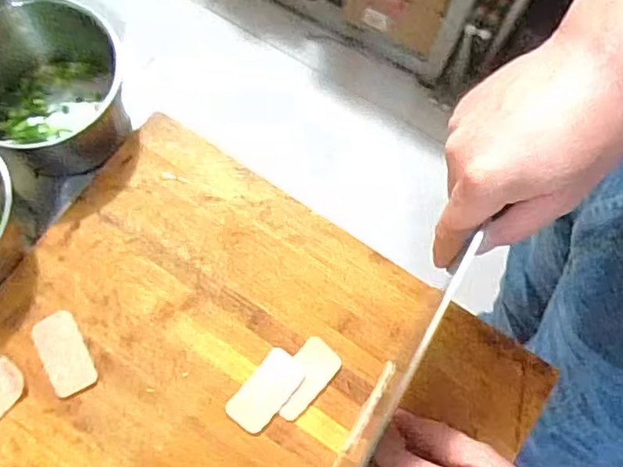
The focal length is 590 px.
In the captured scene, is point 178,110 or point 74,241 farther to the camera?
point 178,110

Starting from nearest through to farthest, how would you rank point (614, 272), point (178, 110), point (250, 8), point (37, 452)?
point (37, 452)
point (614, 272)
point (250, 8)
point (178, 110)

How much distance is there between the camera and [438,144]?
1.60 metres

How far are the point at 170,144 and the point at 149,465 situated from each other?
0.26 m

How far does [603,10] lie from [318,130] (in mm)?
1488

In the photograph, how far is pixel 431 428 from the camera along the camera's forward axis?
405 millimetres

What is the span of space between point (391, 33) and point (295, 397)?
1197 millimetres

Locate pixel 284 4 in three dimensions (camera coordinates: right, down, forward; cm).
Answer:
(-7.1, -59.3, 153.7)

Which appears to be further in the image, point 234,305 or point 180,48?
point 180,48

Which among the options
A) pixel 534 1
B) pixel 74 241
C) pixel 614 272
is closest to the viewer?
pixel 74 241

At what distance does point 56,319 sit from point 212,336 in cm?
12.1

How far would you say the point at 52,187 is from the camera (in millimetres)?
507

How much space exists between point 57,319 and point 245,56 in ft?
4.26

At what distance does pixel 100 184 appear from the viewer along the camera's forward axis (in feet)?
1.58

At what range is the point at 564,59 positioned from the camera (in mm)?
317

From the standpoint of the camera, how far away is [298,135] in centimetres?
181.1

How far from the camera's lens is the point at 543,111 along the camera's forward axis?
12.31 inches

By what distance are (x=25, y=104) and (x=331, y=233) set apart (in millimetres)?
290

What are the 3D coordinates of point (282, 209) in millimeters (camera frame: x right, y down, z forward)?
(-24, -20, 487)

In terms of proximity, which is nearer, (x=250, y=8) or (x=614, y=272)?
(x=614, y=272)

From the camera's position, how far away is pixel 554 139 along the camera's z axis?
12.07 inches

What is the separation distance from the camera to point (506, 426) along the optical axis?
44.6cm

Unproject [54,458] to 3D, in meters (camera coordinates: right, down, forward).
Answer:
(-0.187, 0.164, 0.416)
